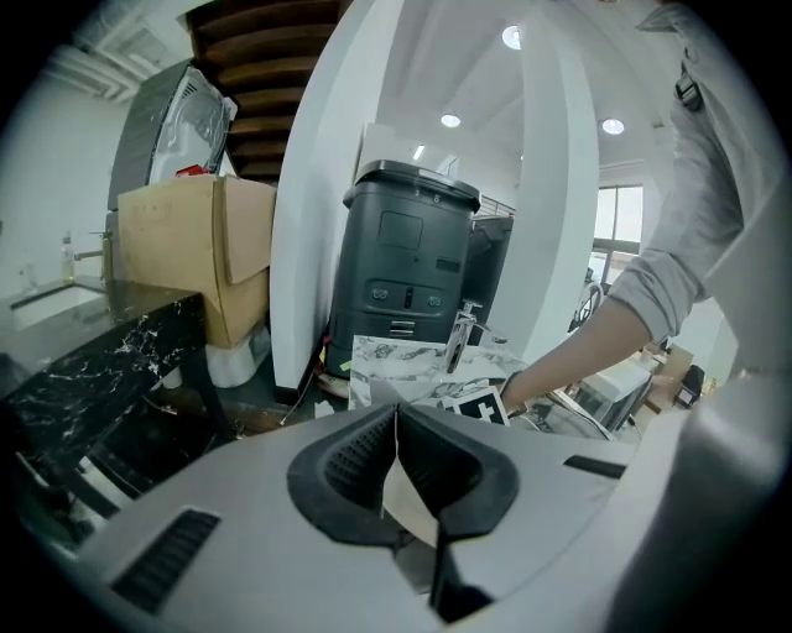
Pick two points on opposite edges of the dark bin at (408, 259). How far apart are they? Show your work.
Actual size ~ 54.6 cm
Edges: (339, 265), (464, 279)
Size in the image = sqrt((464 - 339)**2 + (279 - 265)**2) = 126 px
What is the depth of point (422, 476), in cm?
8.0
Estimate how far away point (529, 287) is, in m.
0.58
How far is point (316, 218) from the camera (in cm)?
69.1
